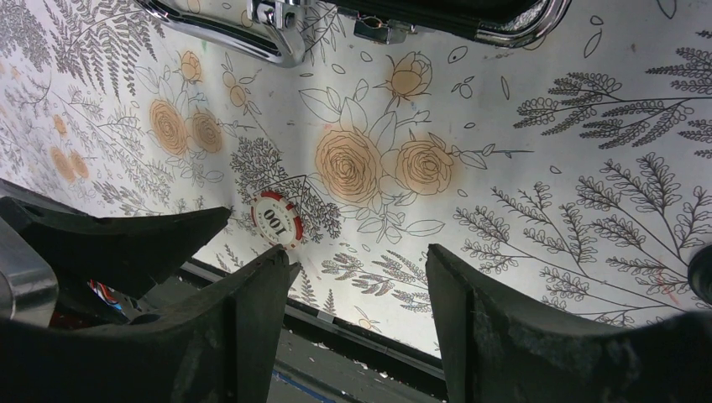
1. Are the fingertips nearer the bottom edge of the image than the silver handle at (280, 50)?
yes
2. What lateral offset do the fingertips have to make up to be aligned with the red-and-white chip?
left by 52mm
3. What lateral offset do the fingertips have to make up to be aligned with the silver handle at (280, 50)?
left by 33mm
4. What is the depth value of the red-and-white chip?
around 228mm
